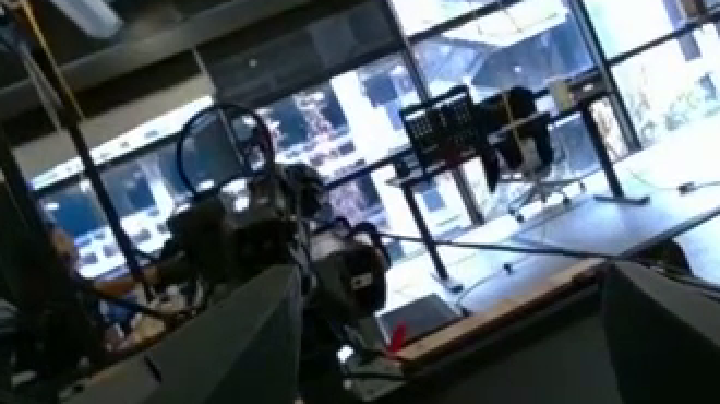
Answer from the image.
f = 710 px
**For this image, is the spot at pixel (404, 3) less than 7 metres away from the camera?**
yep

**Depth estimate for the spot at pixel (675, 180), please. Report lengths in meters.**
4.64 metres from the camera.

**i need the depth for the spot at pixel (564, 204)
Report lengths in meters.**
4.73 metres, roughly.

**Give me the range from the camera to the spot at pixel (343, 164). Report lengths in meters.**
4.69 metres from the camera.

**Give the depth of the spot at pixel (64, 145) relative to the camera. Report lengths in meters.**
That's 4.25 metres.

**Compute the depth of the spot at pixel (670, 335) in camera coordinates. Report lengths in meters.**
That's 0.08 metres.

